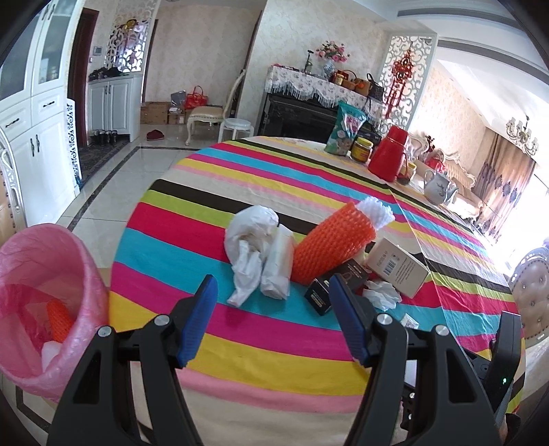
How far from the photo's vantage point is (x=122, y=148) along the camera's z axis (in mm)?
2127

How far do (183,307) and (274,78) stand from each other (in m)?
2.451

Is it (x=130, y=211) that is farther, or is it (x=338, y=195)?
(x=130, y=211)

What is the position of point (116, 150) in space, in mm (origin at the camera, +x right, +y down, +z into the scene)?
(-2039, -976, 2050)

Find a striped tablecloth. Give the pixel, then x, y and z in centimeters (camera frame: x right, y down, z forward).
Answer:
(240, 329), at (-3.6, 11.5, 21.2)

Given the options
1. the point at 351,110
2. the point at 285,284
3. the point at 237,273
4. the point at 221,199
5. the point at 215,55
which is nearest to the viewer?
the point at 237,273

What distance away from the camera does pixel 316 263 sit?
0.848ft

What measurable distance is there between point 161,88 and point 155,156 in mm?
2063

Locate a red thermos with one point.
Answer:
[391, 153]

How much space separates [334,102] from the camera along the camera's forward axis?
215.8 cm

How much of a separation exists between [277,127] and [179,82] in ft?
7.794

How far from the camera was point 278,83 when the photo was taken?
1.949 m

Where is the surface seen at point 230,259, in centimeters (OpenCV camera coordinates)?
(-5.4, 4.2, 26.1)

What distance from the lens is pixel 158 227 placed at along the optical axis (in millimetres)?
298

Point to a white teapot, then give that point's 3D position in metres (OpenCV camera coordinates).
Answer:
[439,187], at (0.755, -0.174, 0.732)

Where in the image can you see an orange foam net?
[329, 247]

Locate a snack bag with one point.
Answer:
[347, 129]

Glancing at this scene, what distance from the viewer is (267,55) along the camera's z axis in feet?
6.428

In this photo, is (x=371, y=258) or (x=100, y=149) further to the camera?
(x=100, y=149)

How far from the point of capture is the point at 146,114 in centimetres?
287.6

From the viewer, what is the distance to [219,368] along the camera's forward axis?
0.170 metres

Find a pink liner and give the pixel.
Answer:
(45, 302)

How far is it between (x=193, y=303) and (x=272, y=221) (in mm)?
195
